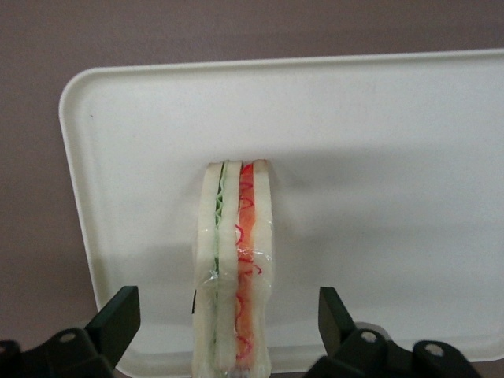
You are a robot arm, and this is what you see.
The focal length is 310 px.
What translation, sideways and vertical only, points the jaws at the pale white-bread sandwich wedge? Use centimeters. -> Right 0.1 centimeters; up 1.0 centimeters.
fingertips—the cream-beige rectangular tray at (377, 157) distance? Use centimeters. -> 15.5 centimeters.
Along the approach axis only, how far from the fingertips to the pale white-bread sandwich wedge? Use centimeters. -> 0.8 centimeters.
